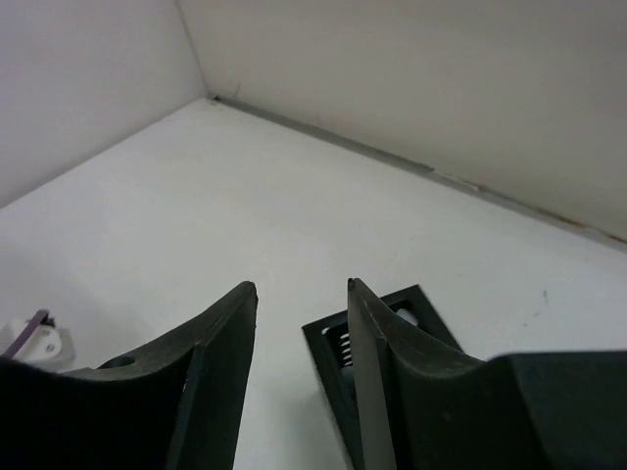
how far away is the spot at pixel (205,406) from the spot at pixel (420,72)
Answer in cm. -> About 58.0 centimetres apart.
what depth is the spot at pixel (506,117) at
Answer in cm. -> It's 51.6 centimetres away.
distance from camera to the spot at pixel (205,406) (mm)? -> 76 millimetres or so.
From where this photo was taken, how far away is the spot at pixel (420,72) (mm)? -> 557 millimetres from the camera.
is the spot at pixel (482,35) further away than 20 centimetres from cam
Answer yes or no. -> Yes.
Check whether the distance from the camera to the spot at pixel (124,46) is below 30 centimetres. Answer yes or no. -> No.
